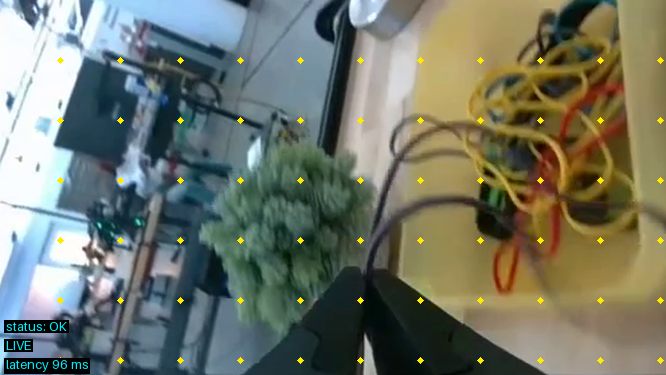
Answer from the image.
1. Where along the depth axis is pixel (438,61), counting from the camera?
0.29 m
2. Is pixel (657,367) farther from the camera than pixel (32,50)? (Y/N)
N
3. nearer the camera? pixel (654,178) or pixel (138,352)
Pixel (654,178)
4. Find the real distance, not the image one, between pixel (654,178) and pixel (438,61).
0.16 m
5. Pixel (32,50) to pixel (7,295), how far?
2.11 m
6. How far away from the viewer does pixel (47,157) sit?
3.68 m
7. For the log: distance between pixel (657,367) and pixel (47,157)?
4.36 m
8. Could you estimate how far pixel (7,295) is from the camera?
3.22 m
